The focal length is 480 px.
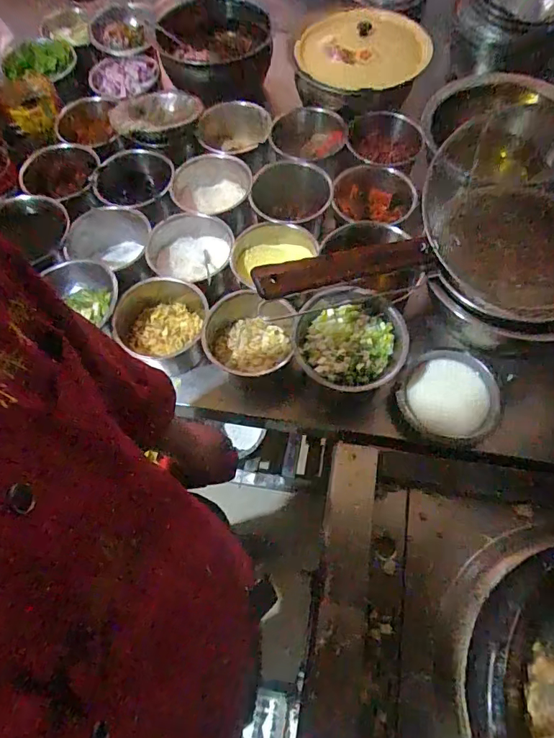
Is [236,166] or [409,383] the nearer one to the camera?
[409,383]

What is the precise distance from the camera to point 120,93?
1.045 m

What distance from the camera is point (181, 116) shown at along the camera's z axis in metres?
1.007

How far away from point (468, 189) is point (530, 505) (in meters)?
0.531

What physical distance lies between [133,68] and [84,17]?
0.219 meters

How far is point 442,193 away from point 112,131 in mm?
668

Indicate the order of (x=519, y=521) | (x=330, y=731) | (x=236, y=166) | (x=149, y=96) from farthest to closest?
1. (x=149, y=96)
2. (x=236, y=166)
3. (x=519, y=521)
4. (x=330, y=731)

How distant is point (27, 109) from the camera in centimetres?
98.1

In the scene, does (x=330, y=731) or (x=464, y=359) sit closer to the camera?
(x=330, y=731)

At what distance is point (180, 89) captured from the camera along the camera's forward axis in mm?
1054

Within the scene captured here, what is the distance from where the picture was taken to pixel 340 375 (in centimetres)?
71.2

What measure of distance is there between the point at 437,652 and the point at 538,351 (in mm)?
465

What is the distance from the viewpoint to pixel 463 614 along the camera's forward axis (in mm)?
683

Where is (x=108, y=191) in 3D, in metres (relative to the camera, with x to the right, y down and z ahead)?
(-0.335, -0.352, 0.950)

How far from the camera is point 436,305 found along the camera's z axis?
837 millimetres

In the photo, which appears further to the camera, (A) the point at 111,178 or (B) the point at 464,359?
(A) the point at 111,178

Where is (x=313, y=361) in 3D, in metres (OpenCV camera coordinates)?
(0.054, -0.011, 0.714)

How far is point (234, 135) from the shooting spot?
1.020 metres

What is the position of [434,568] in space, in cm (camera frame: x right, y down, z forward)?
(24.0, 30.4, 72.8)

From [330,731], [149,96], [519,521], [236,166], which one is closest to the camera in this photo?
[330,731]

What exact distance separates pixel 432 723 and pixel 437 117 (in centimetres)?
99.1

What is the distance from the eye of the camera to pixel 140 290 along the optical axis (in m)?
0.845

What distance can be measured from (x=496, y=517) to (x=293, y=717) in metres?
0.411
